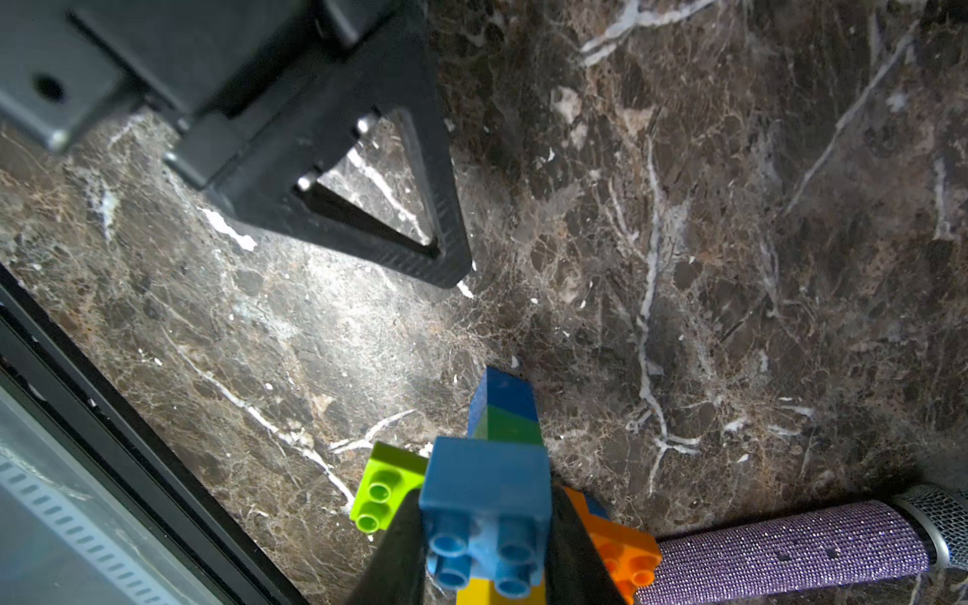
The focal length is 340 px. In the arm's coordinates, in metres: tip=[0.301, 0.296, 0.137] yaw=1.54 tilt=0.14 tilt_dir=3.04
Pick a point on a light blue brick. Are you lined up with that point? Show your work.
Light blue brick: at (486, 502)
Spot straight below the gripper: (481, 504)
Gap right in the image ≈ 0.001 m
Gap up in the image ≈ 0.013 m
Image right, in the arm's axes = (cos(yaw), sin(yaw)) = (cos(1.54), sin(1.54)) = (0.031, 1.000)
Image up, in the arm's axes = (-sin(yaw), cos(yaw)) = (-1.000, 0.031)
Move = gap right × image right + gap up × image up = 0.001 × (0.031, 1.000) + 0.013 × (-1.000, 0.031) = (-0.013, 0.001) m
Goal = tip + move = (0.301, 0.296) + (-0.013, 0.001) = (0.288, 0.297) m
Distance to move = √((-0.013)² + 0.001²) = 0.013 m
Lined up (within 0.02 m)? 0.013 < 0.02, so yes
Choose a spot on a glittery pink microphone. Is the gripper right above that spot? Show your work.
Glittery pink microphone: at (785, 545)
Spot straight below the gripper: (481, 504)
Gap right in the image ≈ 0.214 m
Gap up in the image ≈ -0.139 m
Image right, in the arm's axes = (cos(yaw), sin(yaw)) = (cos(1.54), sin(1.54)) = (0.031, 1.000)
Image up, in the arm's axes = (-sin(yaw), cos(yaw)) = (-1.000, 0.031)
Move = gap right × image right + gap up × image up = 0.214 × (0.031, 1.000) + (-0.139) × (-1.000, 0.031) = (0.146, 0.210) m
Goal = tip + move = (0.301, 0.296) + (0.146, 0.210) = (0.447, 0.506) m
Distance to move = √(0.146² + 0.210²) = 0.256 m
Lined up (within 0.02 m)? 0.256 ≥ 0.02, so no
